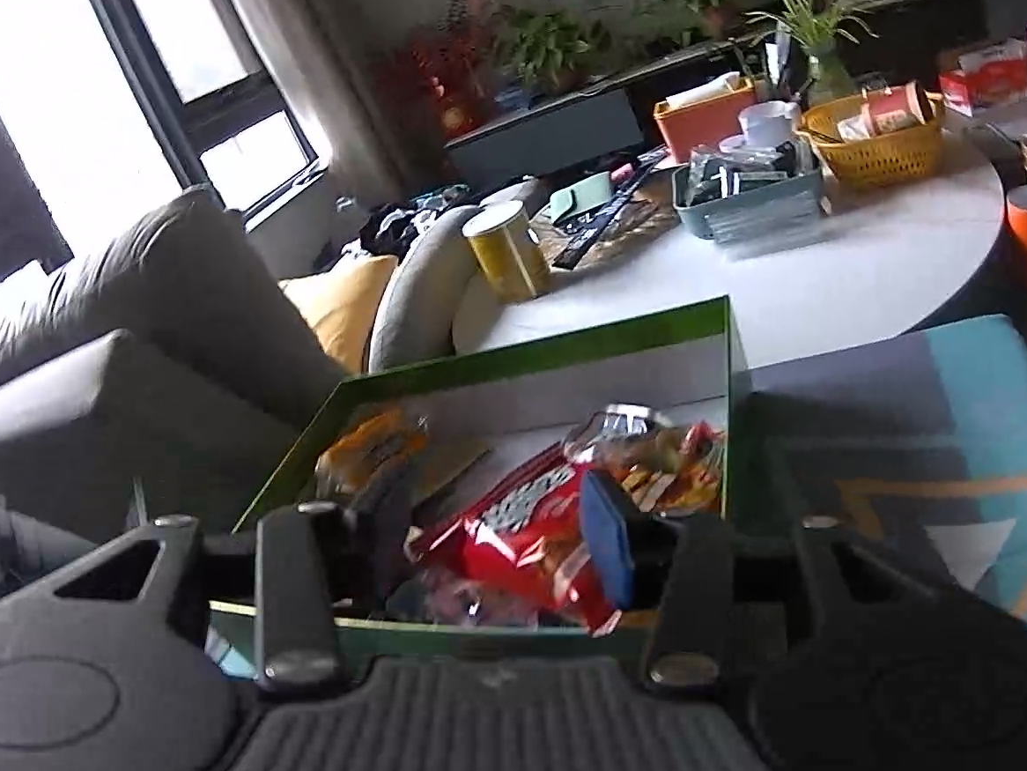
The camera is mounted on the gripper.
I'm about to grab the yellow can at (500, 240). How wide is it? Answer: Maybe 8.0 centimeters.
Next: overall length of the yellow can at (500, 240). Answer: Somewhere around 13.9 centimeters.
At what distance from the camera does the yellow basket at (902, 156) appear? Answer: Its depth is about 66.5 centimeters.
